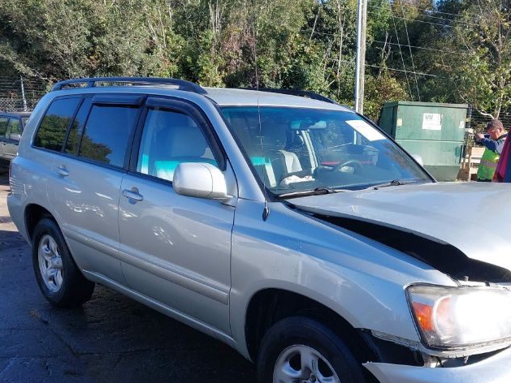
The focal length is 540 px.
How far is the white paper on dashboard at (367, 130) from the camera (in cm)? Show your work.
Edges: (345, 122), (385, 138)
Actual size ≈ 32.1 cm
Size in the image = sqrt((385 - 345)^2 + (138 - 122)^2) = 43 px
Depth = focal length * actual size / size in the image = 540 * 32.1 / 43 = 403.1 cm
